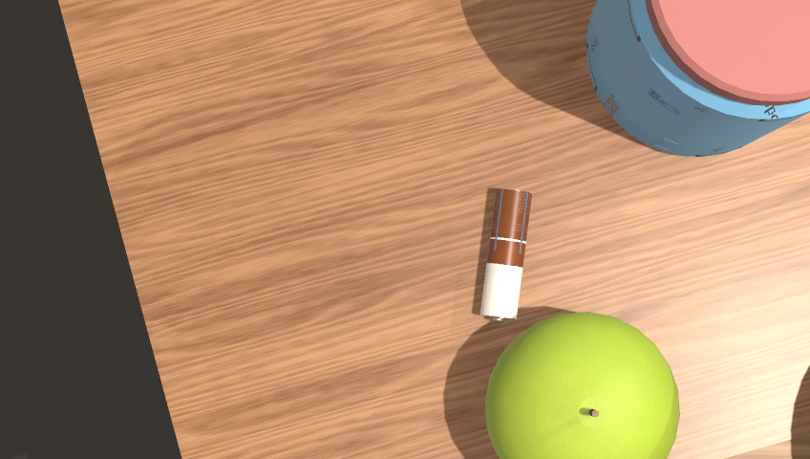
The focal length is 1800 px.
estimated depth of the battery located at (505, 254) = 69.9cm
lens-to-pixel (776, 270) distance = 71.4cm
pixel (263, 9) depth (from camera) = 71.7cm
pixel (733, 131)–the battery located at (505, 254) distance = 11.5cm
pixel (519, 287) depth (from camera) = 70.2cm
